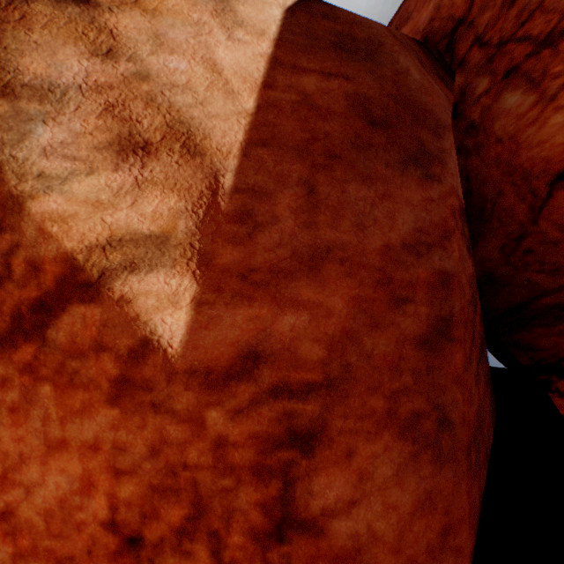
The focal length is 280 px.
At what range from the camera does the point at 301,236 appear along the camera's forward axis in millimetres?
1916

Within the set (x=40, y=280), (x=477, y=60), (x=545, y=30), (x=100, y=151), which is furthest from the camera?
(x=477, y=60)

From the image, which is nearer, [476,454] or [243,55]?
[243,55]

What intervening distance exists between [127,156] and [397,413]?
2417 mm

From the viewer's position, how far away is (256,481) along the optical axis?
1.62m

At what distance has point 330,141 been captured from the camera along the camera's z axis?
2.11m

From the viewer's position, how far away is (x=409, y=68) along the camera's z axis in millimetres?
2393

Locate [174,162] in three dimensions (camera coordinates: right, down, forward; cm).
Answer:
(-69, -77, 182)

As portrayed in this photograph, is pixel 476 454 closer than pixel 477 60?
Yes

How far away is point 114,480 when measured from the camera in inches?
65.5

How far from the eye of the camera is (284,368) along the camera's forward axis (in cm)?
173

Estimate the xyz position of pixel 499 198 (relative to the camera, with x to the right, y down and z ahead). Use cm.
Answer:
(329, -126, 428)

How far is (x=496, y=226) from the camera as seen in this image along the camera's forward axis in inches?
173

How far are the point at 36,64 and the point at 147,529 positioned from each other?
114 inches

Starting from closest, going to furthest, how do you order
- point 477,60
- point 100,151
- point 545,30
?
point 100,151 < point 545,30 < point 477,60

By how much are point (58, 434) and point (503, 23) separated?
6.36 meters

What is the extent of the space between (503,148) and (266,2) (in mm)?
3808

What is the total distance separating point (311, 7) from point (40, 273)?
2.83 metres

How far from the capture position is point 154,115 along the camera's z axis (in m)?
1.85

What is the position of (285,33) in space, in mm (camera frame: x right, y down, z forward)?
(24, -1943, 2201)

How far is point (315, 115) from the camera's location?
2.12 m

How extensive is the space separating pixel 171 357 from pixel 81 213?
3.24ft

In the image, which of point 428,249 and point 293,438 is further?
point 428,249
